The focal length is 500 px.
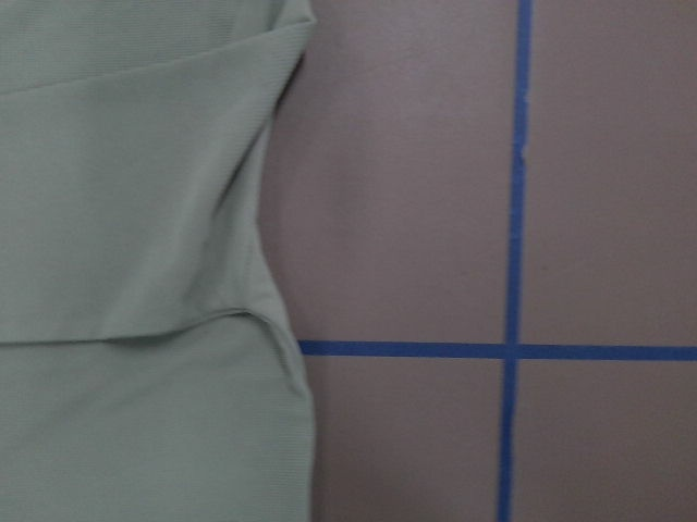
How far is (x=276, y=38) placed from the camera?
0.339m

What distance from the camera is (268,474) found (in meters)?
0.327

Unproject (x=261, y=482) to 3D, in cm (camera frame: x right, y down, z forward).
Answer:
(-5.7, 14.5, 32.7)

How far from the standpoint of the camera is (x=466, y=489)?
336mm

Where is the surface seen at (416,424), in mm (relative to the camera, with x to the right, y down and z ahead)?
(44, 110, 335)

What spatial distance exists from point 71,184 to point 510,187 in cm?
29.0

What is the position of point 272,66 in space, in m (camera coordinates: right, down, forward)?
(-0.052, -0.129, 0.337)

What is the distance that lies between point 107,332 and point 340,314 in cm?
14.9

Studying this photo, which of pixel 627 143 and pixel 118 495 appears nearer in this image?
pixel 118 495

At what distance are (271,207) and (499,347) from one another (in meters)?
0.179

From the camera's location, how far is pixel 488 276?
341mm

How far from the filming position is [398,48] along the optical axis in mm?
343

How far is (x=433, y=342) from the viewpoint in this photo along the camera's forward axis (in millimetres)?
337

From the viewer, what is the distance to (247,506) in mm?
325

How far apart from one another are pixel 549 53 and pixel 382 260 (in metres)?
0.185

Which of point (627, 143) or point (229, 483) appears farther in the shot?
point (627, 143)

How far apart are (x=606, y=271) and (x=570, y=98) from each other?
0.400 feet

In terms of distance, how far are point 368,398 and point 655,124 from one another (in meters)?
0.275

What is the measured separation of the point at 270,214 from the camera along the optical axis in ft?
1.095

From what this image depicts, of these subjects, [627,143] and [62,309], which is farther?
[627,143]

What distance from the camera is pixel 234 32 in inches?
13.29
